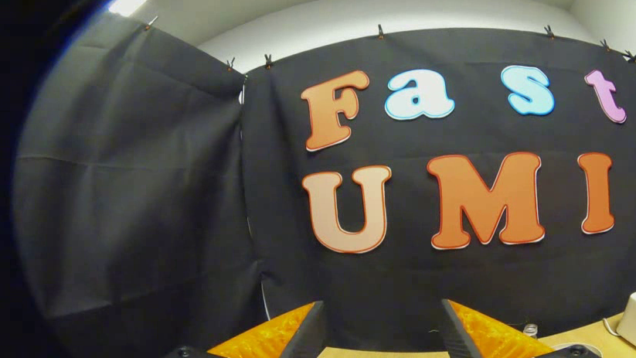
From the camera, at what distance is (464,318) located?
0.093 meters

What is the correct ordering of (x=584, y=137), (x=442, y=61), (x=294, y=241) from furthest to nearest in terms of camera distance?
(x=294, y=241)
(x=442, y=61)
(x=584, y=137)

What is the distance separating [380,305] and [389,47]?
3.819 feet

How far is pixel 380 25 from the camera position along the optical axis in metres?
0.998

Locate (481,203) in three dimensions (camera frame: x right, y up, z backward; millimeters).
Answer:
(472, -73, -604)

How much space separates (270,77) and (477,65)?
95.2cm

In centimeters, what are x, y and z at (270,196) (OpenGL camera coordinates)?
(-21.3, -8.3, -107.2)

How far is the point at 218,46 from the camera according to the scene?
4.701ft

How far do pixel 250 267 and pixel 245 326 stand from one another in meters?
0.305

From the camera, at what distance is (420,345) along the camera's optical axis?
63.0 cm

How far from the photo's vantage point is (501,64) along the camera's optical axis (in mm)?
633

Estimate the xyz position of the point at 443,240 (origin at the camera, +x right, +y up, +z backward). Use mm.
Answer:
(373, -209, -648)

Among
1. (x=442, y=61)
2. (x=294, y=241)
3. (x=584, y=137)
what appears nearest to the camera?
(x=584, y=137)

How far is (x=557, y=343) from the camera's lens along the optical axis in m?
0.303

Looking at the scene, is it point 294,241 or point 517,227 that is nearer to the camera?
point 517,227

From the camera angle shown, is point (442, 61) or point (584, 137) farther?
point (442, 61)

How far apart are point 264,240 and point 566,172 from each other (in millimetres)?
1198

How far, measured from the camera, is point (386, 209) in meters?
0.778

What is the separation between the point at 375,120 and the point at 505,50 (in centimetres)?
63.7

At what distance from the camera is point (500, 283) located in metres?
0.527

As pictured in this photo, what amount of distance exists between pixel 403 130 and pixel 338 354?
0.938 metres

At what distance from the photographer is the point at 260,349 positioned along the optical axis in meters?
0.085

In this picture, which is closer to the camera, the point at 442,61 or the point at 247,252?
the point at 442,61
